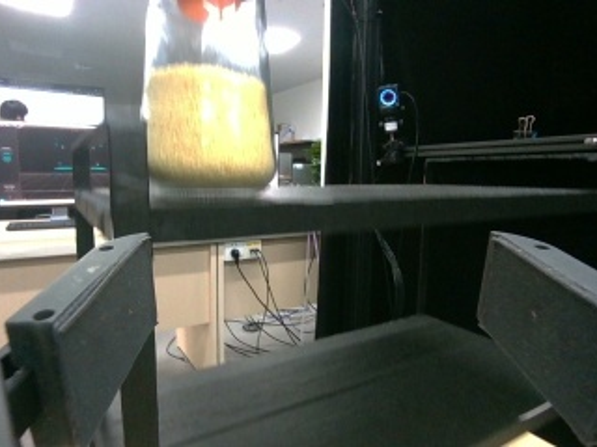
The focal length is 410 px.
- How far is the point at x=484, y=142 from the point at x=13, y=140 in m?
= 1.65
- Is the point at x=56, y=53 further back in the scene than the point at x=13, y=140?
= yes
- Can you measure the point at x=28, y=220 to the point at x=293, y=248 in m?
= 1.02
- Checking: how far is the point at x=484, y=142 from my camera right now in m?
= 1.13
- How far does the camera sit from the point at x=293, y=248 in m?
= 1.71
- If you measured straight from the point at x=56, y=53 to the point at x=415, y=254 with a ruler, what would you get in m?
= 4.35
- Which lies at the greater depth: the point at x=267, y=276 or the point at x=415, y=254?
= point at x=267, y=276
- The point at x=28, y=220 — depth in m?
= 1.48
